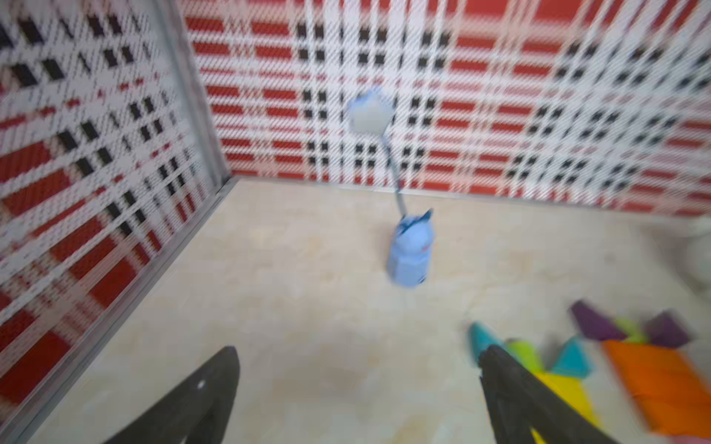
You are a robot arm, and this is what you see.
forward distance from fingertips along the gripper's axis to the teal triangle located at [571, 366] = 114 mm
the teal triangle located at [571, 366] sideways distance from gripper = right by 233 mm
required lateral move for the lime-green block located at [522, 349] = right
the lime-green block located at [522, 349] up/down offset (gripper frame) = down by 177 mm
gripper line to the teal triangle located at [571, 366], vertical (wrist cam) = down by 170 mm
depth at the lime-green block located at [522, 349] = 299 mm
